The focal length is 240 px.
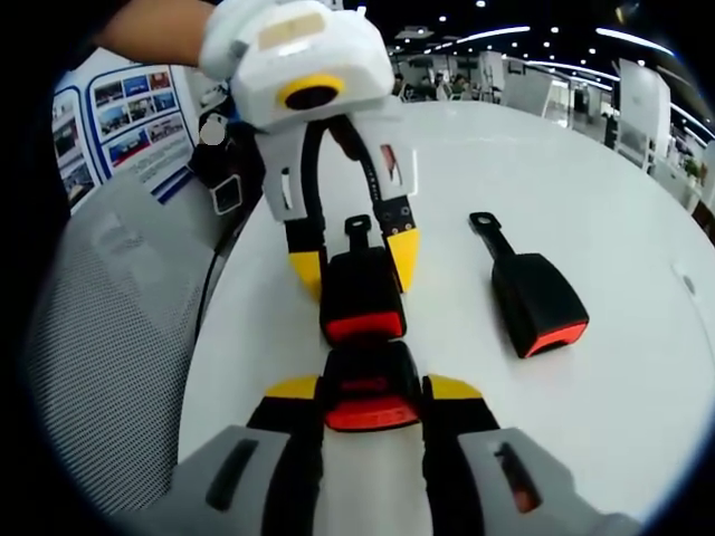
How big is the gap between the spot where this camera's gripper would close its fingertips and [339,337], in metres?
0.03

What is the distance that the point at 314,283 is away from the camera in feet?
0.54

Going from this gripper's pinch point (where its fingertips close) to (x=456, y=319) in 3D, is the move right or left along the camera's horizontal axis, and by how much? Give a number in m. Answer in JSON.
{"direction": "right", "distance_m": 0.056}

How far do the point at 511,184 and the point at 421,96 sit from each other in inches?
237.39

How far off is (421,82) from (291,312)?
6.56m

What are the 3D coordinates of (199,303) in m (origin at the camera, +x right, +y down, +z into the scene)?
(-0.186, 0.033, 0.212)

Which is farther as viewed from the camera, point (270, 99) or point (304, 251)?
point (304, 251)

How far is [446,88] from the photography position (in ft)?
13.22

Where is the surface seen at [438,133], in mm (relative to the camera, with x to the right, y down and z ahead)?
(178, -350, 496)

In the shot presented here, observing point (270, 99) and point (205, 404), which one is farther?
point (205, 404)

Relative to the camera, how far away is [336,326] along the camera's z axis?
0.13 meters

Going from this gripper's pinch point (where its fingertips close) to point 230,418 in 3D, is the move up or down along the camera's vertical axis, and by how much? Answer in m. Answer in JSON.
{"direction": "down", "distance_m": 0.039}

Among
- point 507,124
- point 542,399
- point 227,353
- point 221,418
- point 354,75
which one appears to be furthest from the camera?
point 507,124

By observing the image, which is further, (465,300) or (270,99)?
(465,300)

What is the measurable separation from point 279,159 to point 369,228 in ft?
0.40

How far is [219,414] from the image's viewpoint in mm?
122

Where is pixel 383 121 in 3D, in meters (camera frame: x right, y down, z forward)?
(0.010, -0.092, 0.121)

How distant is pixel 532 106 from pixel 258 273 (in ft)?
5.01

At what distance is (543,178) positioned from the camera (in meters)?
0.27

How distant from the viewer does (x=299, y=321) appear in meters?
0.17

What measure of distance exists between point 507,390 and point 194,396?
22.5 cm

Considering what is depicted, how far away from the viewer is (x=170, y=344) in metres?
0.16

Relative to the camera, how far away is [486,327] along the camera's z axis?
140mm

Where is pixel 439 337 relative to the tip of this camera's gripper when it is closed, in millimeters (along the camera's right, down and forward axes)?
(43, -20, 18)

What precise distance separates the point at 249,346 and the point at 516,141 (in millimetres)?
648

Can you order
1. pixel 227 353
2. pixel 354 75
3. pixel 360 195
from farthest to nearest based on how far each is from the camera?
1. pixel 360 195
2. pixel 227 353
3. pixel 354 75

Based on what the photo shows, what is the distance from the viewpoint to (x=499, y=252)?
0.17 m
